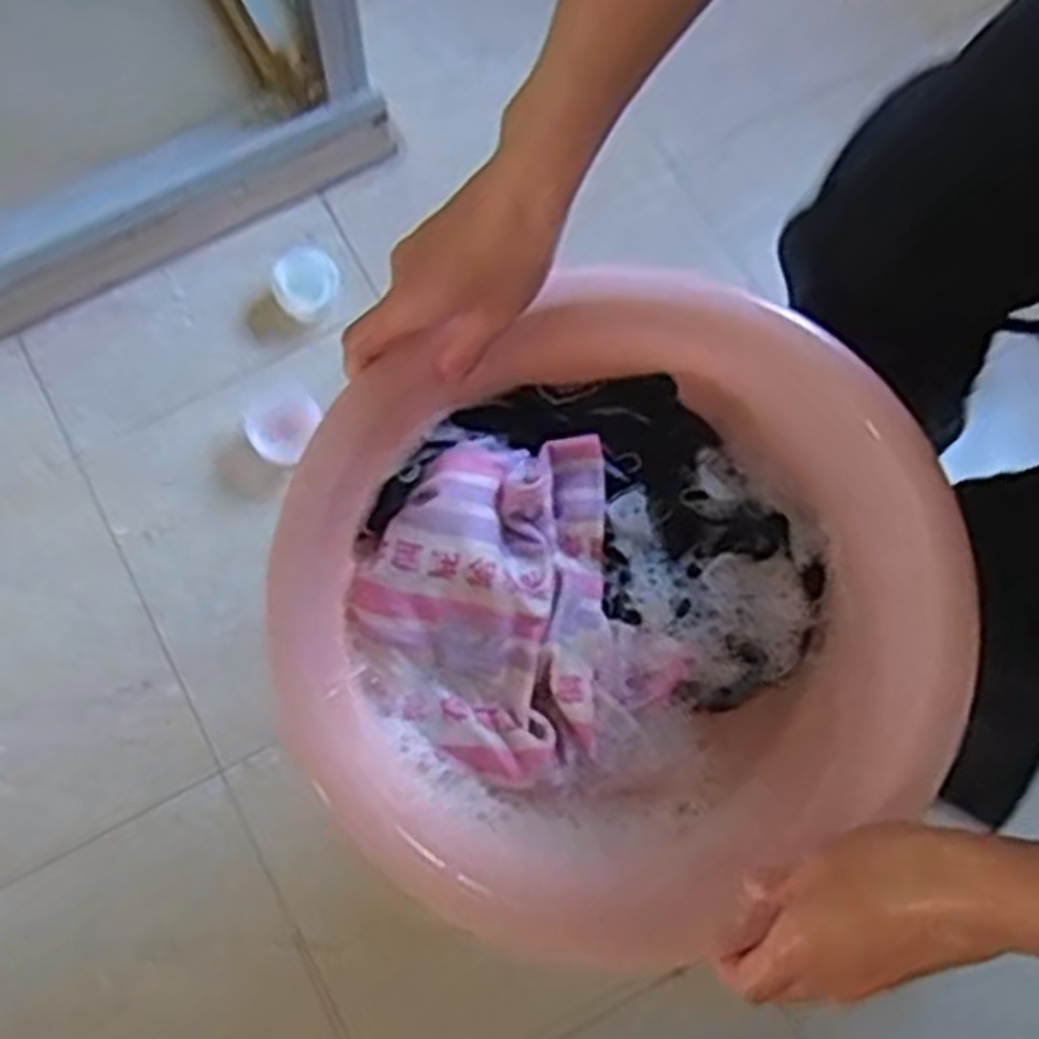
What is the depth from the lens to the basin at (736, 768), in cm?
55.9
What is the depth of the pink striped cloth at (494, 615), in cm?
57.2
